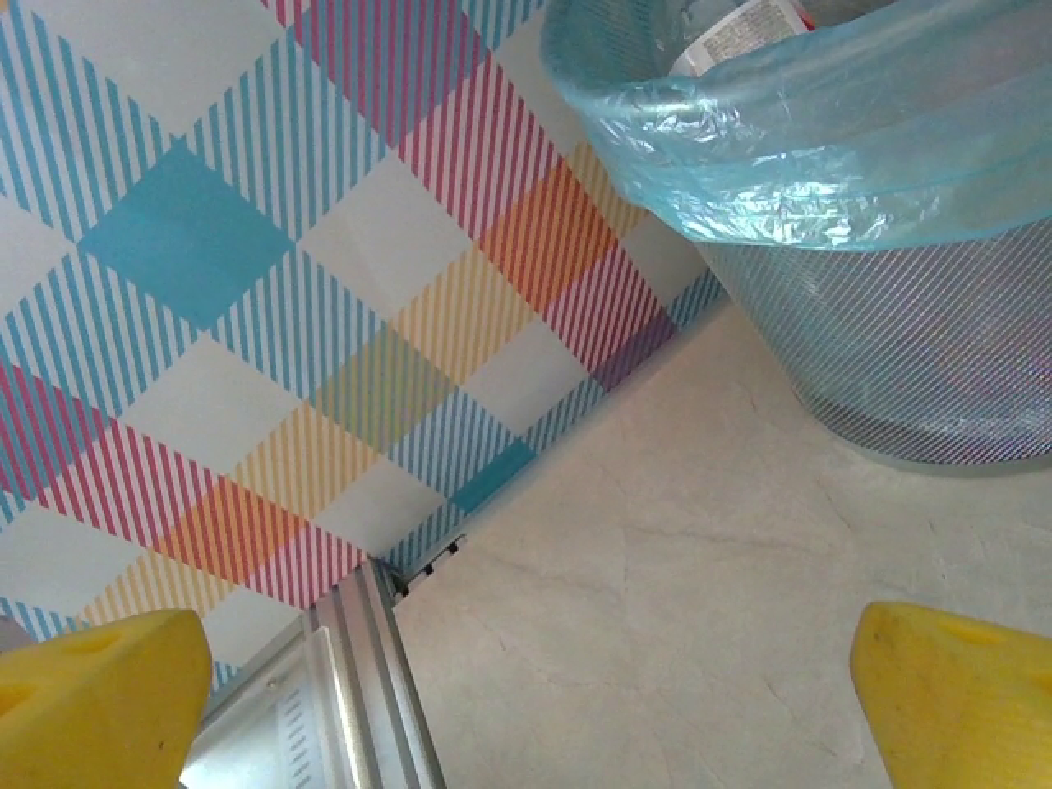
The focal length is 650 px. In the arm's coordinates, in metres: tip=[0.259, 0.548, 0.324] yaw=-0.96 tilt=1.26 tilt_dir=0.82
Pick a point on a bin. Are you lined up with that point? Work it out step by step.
Bin: pixel (922, 347)
Going straight down, the gripper lands: below the picture
Gap right in the picture ≈ 0.091 m
Gap up in the picture ≈ 0.162 m
Picture right, in the arm's axes = (cos(yaw), sin(yaw)) = (cos(-0.96), sin(-0.96)) = (0.574, -0.819)
Picture up, in the arm's axes = (-sin(yaw), cos(yaw)) = (0.819, 0.574)
Move = gap right · picture right + gap up · picture up = 0.091 · (0.574, -0.819) + 0.162 · (0.819, 0.574) = (0.185, 0.018) m
Goal = tip + move = (0.259, 0.548) + (0.185, 0.018) = (0.444, 0.566) m
Length of the move = √(0.185² + 0.018²) = 0.186 m
Lined up (within 0.02 m)? 0.186 ≥ 0.02, so no
